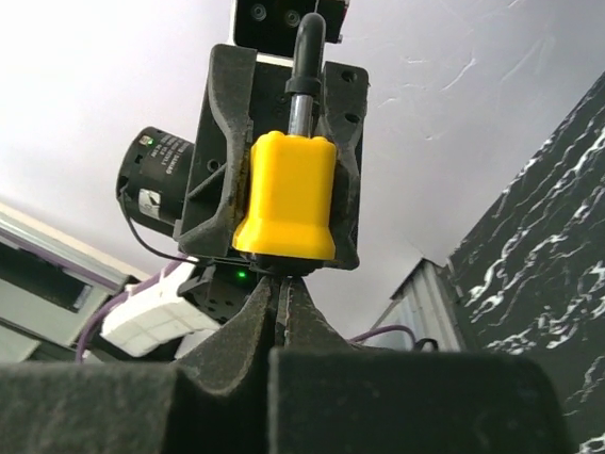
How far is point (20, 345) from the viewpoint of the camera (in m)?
2.956

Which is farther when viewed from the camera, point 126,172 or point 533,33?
point 533,33

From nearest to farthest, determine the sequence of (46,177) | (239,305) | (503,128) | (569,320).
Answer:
(239,305)
(569,320)
(503,128)
(46,177)

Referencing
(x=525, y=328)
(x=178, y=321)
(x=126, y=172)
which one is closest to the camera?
(x=126, y=172)

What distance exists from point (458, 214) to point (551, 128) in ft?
0.586

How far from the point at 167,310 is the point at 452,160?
1.579ft

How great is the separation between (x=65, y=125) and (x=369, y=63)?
463 millimetres

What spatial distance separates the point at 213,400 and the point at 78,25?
2.393 ft

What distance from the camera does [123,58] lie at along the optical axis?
2.142ft

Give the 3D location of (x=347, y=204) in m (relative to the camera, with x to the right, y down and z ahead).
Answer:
(0.014, -0.007, 0.144)

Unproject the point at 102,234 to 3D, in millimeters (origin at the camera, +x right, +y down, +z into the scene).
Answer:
(-339, 14, 784)

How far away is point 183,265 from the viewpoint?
400mm

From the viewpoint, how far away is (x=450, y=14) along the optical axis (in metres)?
0.608

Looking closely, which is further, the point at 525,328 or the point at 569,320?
the point at 525,328

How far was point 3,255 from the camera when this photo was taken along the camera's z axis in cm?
87.4

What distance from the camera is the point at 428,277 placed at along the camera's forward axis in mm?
744

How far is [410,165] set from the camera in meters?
0.701

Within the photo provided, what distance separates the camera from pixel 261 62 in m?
0.230

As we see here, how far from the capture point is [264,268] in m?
0.136

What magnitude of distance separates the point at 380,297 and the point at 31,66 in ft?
2.165

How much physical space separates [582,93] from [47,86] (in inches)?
29.48

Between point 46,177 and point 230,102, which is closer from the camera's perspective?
point 230,102

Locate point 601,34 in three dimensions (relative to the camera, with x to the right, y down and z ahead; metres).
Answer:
(0.392, -0.252, 0.599)
